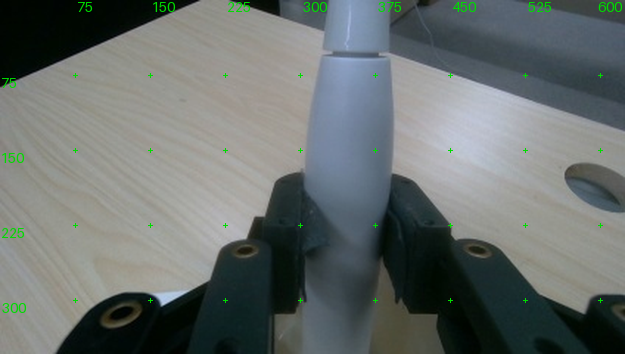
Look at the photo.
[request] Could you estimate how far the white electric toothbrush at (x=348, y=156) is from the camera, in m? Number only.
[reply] 0.08
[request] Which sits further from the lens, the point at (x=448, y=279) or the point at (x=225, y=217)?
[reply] point at (x=225, y=217)
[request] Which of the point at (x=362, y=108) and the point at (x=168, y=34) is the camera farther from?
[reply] point at (x=168, y=34)
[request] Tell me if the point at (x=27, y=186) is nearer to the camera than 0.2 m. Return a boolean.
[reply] False
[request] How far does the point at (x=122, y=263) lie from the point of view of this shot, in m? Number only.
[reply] 0.22
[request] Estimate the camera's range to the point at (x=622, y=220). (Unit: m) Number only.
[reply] 0.24
